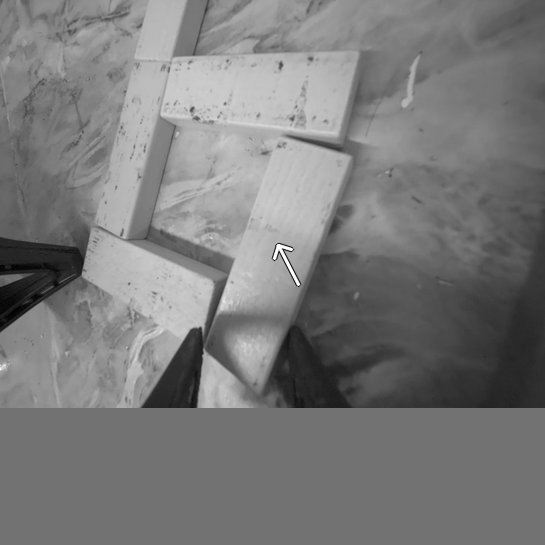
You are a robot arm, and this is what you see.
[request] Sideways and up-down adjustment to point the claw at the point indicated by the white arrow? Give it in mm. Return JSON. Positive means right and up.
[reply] {"right_mm": 12, "up_mm": 35}
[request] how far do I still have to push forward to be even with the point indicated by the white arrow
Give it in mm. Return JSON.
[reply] {"answer_mm": 13}
